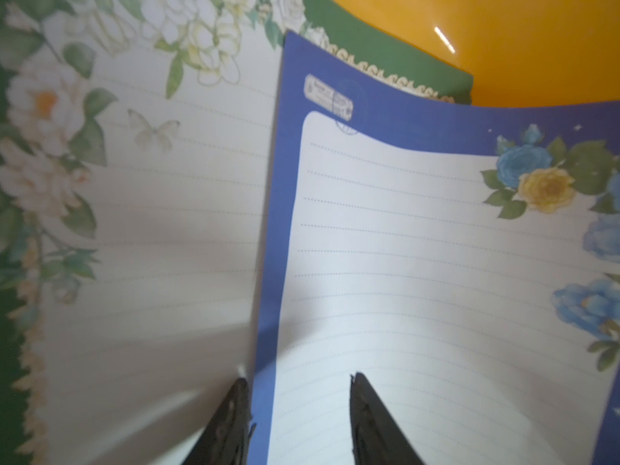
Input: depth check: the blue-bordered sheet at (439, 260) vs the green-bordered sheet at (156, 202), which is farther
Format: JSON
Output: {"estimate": "blue-bordered sheet"}
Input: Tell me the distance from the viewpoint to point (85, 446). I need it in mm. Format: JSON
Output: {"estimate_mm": 68}
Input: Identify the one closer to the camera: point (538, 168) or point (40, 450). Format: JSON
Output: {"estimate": "point (40, 450)"}
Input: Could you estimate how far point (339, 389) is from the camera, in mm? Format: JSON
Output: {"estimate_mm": 116}
